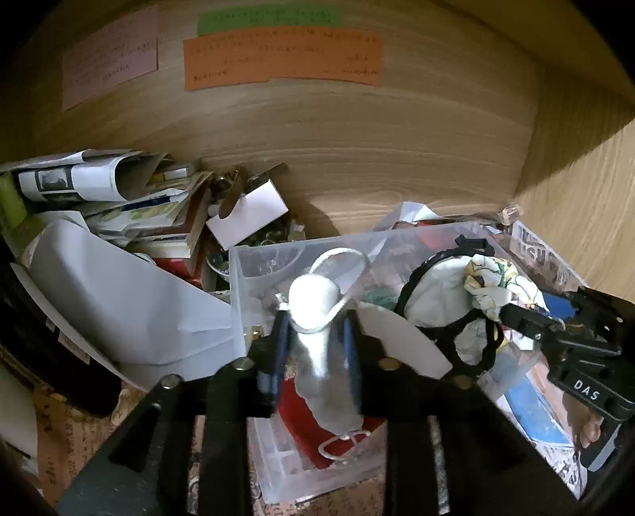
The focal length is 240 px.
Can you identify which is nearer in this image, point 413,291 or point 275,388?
point 275,388

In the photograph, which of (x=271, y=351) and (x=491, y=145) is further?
(x=491, y=145)

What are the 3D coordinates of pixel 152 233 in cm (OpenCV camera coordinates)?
(-12.5, -1.8, 15.5)

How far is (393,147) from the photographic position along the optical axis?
0.27 meters

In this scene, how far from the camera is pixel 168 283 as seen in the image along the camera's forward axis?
0.17 m

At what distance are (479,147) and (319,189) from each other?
0.833 ft

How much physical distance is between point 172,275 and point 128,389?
4.71 inches

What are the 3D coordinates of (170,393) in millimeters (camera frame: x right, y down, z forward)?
(-50, 47, 63)

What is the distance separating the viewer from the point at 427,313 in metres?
0.18

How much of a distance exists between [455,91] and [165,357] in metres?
0.43

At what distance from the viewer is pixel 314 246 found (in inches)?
7.43

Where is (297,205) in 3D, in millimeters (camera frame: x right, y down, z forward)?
(-24, -64, 297)

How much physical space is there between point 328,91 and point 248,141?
0.332ft

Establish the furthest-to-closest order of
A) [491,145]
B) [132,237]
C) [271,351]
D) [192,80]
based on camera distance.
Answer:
[491,145], [192,80], [132,237], [271,351]

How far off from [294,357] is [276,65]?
9.88 inches

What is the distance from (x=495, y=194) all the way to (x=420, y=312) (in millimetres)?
330

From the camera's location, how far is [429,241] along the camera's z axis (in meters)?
0.23

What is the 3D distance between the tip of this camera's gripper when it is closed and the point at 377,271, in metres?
0.15

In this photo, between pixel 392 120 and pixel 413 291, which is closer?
pixel 413 291

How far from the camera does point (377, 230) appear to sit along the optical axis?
0.32 metres

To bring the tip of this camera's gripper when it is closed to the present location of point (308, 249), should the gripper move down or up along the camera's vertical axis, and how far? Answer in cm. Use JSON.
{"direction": "up", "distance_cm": 4.0}

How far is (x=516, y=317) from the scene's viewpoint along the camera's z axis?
0.417 ft

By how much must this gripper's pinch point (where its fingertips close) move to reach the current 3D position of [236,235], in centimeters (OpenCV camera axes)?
(-7.3, -5.4, 8.6)

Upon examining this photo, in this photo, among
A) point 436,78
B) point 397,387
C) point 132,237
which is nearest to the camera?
point 397,387

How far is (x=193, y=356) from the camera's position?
17.8 centimetres

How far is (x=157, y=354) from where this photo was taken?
0.16 meters

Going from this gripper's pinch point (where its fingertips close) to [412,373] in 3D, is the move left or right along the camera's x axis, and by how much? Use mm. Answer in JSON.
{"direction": "right", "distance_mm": 34}
